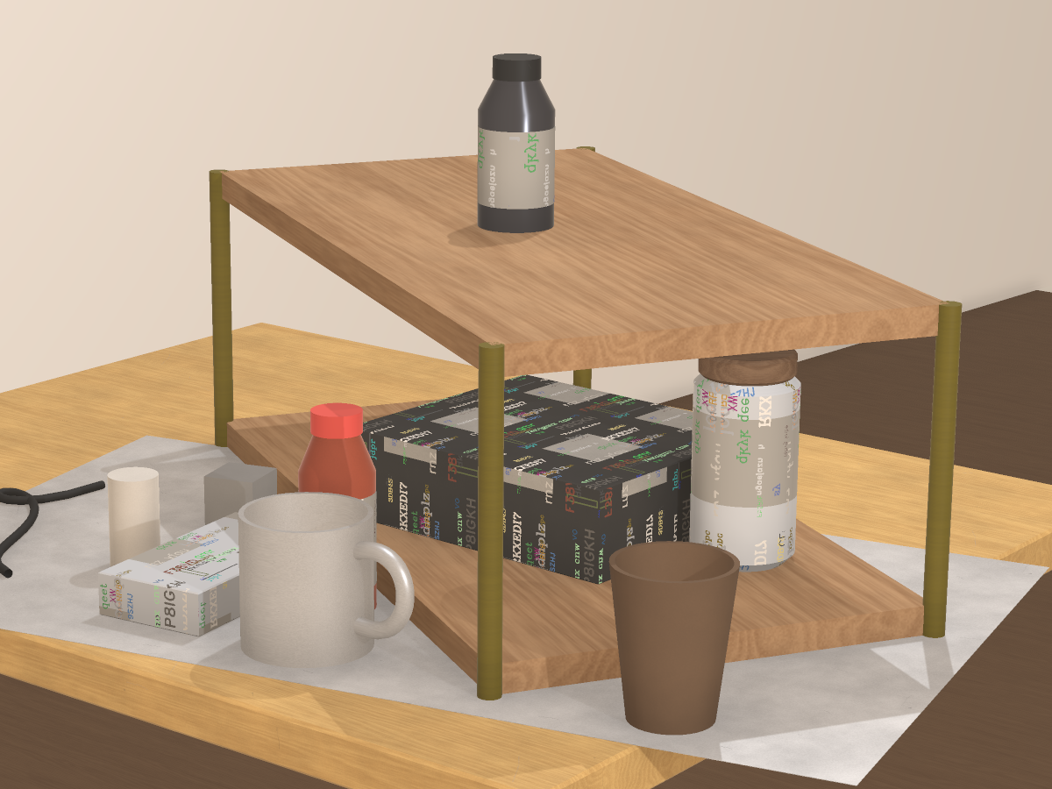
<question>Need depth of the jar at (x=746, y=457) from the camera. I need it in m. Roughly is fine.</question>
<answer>Approx. 1.6 m.</answer>
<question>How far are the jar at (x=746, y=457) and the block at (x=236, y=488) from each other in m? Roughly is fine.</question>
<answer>Approx. 0.3 m.</answer>
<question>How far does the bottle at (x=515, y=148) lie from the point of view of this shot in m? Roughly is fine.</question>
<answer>Approx. 1.7 m.</answer>
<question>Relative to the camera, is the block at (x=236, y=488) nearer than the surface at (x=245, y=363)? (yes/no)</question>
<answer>Yes.</answer>
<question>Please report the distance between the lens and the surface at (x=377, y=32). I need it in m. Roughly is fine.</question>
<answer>Approx. 4.7 m.</answer>
